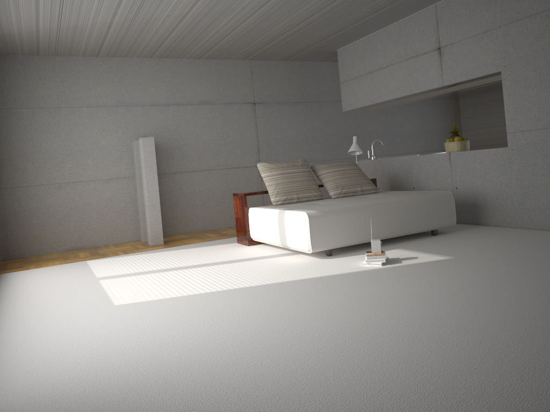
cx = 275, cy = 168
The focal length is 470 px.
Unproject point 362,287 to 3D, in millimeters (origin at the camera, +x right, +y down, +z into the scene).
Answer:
(698, 955, 3797)

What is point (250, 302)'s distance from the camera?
3644mm

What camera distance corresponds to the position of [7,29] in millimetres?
6213

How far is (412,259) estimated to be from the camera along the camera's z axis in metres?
4.65

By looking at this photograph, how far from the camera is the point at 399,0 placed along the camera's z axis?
6.49 metres

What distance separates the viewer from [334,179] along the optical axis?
22.0 ft

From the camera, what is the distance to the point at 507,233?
5.61 metres

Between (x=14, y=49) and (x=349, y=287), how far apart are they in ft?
20.4

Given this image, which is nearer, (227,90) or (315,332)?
(315,332)

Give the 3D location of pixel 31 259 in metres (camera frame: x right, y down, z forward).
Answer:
(-3.60, 1.36, 7.04)

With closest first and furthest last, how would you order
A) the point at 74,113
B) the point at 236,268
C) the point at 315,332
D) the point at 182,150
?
the point at 315,332, the point at 236,268, the point at 74,113, the point at 182,150

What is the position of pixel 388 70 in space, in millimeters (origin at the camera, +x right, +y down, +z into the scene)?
(1849, -1605, 7764)

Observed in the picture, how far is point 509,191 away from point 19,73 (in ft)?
23.9

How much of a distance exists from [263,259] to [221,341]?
2.52 m

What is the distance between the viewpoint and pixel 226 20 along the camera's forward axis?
6.64 m

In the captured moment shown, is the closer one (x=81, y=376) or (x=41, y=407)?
(x=41, y=407)

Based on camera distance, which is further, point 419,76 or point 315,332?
point 419,76

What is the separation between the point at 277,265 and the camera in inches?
194

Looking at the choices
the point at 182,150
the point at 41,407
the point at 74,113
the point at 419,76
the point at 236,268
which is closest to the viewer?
the point at 41,407

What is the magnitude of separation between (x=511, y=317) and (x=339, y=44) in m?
6.59

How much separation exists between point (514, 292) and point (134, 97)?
21.9 ft

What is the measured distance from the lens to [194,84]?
8.65 metres

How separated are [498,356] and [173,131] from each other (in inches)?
274
